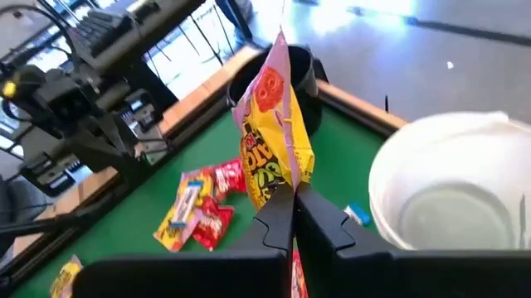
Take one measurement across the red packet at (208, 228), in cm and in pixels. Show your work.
Actual size ≈ 6.3 cm
Endpoints: (202, 244), (218, 206)
Apparent size = √((218 − 202)² + (244 − 206)²) = 41 px
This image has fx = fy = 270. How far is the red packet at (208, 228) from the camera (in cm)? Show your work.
Distance from the camera = focal length × actual size ÷ apparent size = 270 × 6.3 ÷ 41 = 41.5 cm
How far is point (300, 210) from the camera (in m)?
0.085
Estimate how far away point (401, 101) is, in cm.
149.9
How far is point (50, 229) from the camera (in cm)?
52.1
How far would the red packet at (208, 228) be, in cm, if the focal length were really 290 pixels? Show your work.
Distance from the camera = focal length × actual size ÷ apparent size = 290 × 6.3 ÷ 41 = 44.6 cm
